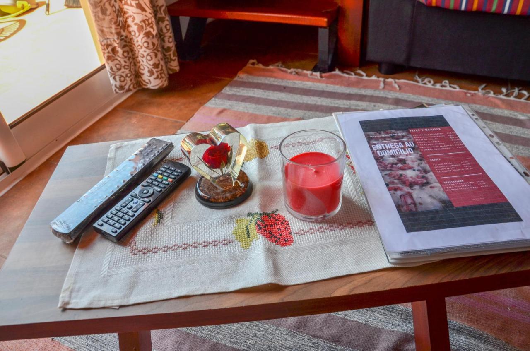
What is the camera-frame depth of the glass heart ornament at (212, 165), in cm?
65.5
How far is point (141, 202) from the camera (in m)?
0.640
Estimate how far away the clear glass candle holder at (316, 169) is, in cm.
59.1
